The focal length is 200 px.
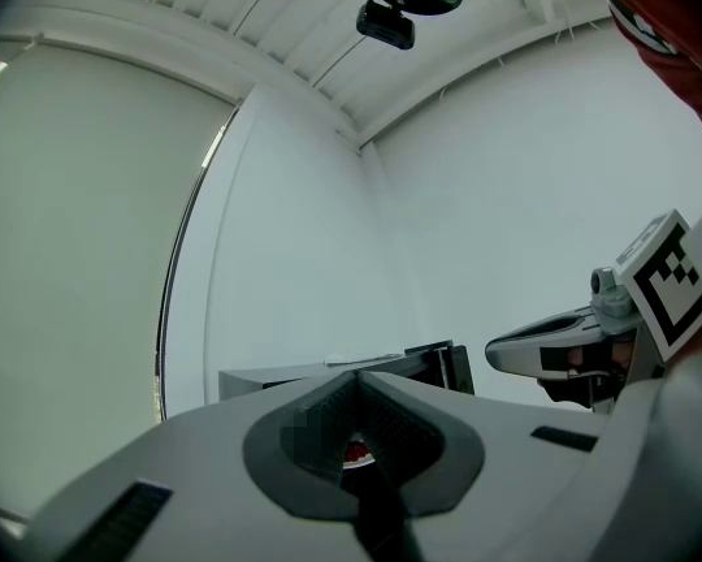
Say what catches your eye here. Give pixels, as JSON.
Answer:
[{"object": "fridge", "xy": [320, 370]}]

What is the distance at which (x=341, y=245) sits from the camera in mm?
1030

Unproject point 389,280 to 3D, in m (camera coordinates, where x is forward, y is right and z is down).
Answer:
(1.274, 0.252, -0.004)

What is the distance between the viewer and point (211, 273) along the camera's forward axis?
53.9cm

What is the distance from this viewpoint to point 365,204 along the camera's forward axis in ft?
4.428

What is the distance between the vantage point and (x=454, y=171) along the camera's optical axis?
1191 millimetres

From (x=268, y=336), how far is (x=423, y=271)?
990mm

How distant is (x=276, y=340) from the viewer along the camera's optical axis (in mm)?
636

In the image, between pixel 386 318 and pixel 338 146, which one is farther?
pixel 338 146

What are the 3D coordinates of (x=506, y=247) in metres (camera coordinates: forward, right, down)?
(0.907, 0.861, -0.184)

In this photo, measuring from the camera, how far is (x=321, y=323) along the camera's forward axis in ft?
2.606

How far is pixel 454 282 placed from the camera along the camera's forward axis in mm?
1075

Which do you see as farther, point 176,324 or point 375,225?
point 375,225

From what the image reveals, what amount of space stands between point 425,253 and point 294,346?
38.94 inches

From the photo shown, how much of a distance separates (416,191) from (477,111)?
90.1 centimetres

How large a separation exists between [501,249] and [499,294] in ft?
0.849

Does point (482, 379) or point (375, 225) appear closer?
point (482, 379)

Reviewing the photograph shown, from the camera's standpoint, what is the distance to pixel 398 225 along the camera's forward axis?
4.561ft
